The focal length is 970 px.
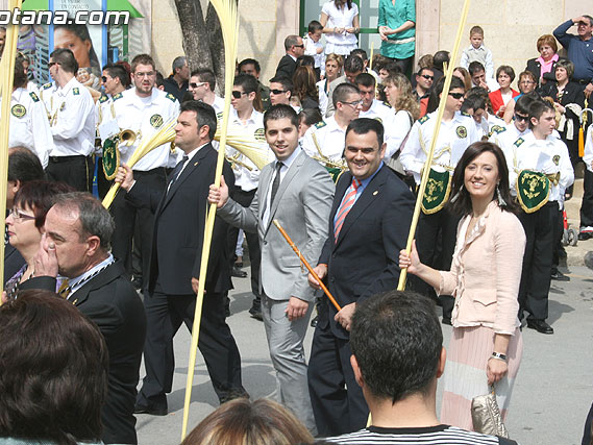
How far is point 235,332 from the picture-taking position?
8.90m

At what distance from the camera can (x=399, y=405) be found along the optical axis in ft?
9.38

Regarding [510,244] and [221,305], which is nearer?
[510,244]

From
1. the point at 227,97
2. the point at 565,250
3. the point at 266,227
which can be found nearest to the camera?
the point at 227,97

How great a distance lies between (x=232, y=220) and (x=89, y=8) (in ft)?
31.4

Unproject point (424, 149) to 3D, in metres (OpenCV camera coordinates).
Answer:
(1.28, -0.73, 9.68)

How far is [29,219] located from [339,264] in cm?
182

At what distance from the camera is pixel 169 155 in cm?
1020

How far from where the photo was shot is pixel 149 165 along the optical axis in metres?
9.99

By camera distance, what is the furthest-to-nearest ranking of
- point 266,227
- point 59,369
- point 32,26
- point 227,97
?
point 32,26 → point 266,227 → point 227,97 → point 59,369

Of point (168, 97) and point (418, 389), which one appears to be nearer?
point (418, 389)

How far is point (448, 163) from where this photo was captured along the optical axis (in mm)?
9592

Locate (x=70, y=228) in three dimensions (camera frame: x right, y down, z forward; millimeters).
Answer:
(-998, 28, 4309)

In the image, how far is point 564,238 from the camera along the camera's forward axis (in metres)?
11.8

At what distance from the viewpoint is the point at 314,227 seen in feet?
20.4

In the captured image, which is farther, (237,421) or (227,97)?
(227,97)

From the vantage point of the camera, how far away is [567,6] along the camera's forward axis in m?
15.9

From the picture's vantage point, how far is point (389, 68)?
39.7ft

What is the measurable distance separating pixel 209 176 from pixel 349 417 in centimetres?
208

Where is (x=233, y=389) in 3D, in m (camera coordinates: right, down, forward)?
(-0.42, 1.13, 6.59)

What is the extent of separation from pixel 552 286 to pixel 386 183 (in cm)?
603

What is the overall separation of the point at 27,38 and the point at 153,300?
912 cm

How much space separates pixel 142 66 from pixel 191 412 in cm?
477
